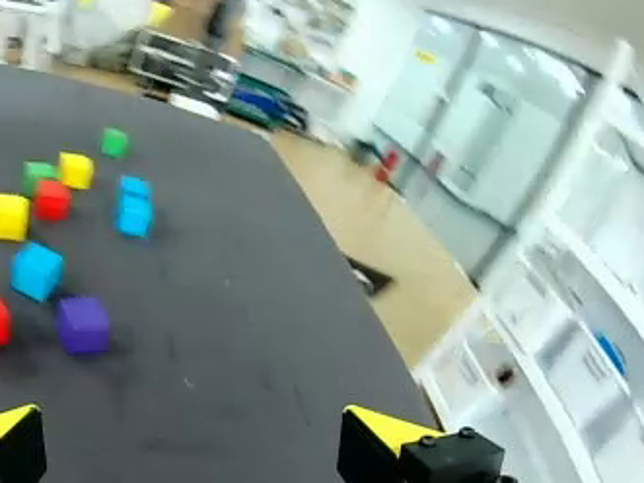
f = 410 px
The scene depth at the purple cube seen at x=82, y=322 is 0.24 m.
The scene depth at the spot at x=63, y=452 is 0.19 m.
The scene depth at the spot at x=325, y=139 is 4.78 m.
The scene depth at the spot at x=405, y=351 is 2.06 m.
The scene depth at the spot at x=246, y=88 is 3.92 m.
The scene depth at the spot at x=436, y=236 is 4.14 m.
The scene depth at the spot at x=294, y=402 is 0.33 m.
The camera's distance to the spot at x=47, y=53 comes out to 2.54 m.
